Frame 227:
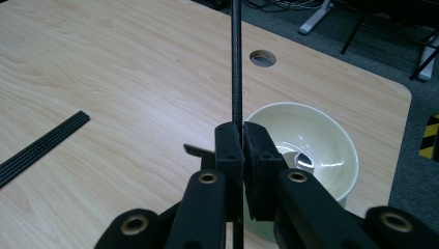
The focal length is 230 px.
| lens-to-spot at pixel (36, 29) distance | 43.8 cm |
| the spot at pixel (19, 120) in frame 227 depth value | 31.7 cm |
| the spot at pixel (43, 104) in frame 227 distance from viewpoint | 33.5 cm |
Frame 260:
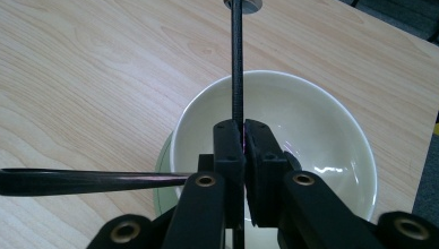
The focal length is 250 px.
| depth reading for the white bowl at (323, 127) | 17.5 cm |
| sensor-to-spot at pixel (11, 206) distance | 18.3 cm |
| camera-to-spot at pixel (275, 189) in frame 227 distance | 7.7 cm |
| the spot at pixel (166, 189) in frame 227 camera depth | 27.0 cm |
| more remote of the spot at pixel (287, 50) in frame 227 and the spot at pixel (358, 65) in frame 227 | the spot at pixel (358, 65) in frame 227 |
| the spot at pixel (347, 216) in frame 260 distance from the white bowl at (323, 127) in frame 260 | 12.8 cm |
